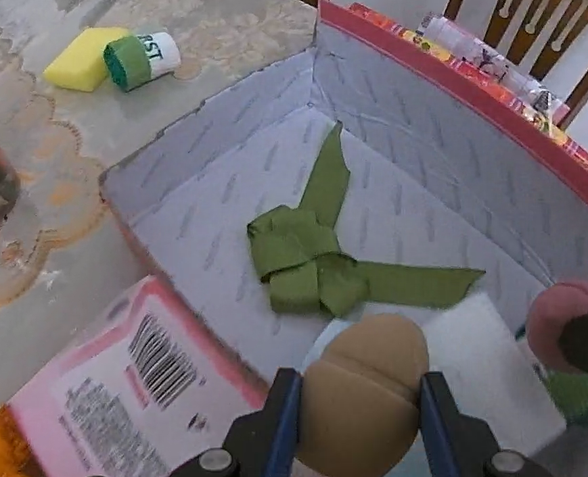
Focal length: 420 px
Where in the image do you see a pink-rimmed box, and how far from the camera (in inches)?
(482, 98), 7 inches
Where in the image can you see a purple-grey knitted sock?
The camera can't see the purple-grey knitted sock from here.
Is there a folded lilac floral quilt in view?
nope
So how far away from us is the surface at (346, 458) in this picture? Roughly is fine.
I'd estimate 4 inches.
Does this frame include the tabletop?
yep
